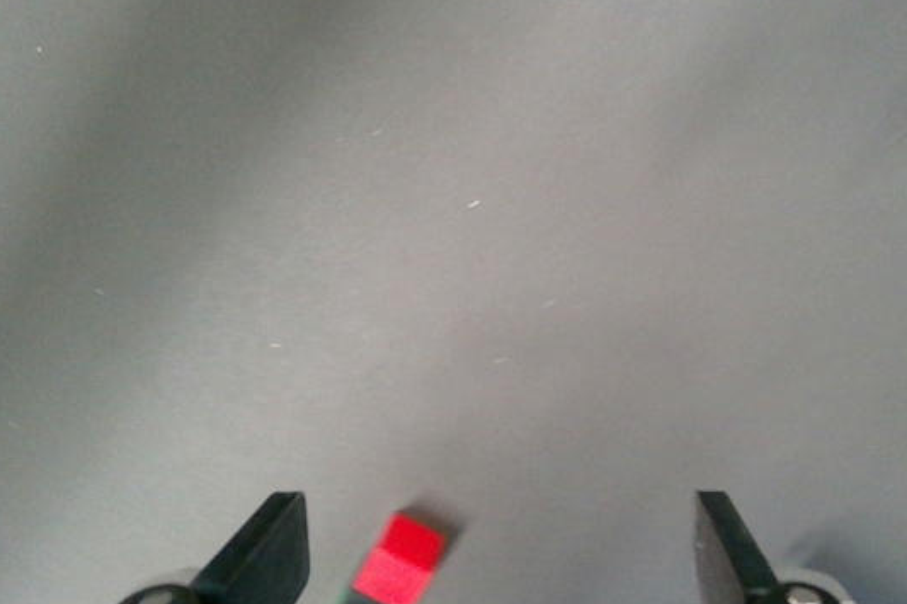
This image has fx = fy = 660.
### Tell me if the red cube would slide into a 9 centimetres opening without touching the sides. Format: JSON
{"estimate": true}

